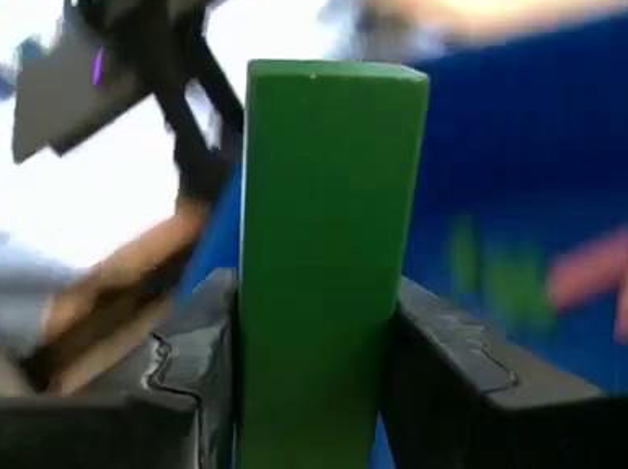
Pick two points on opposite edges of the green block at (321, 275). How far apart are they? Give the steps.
Real size ~ 2.5 cm
Edge pixels: (243, 272), (399, 279)
Size in the image = sqrt((399 - 243)**2 + (279 - 272)**2) = 156 px
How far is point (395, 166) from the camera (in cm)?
7.8
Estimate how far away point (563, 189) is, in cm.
52.4
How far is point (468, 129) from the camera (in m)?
0.521
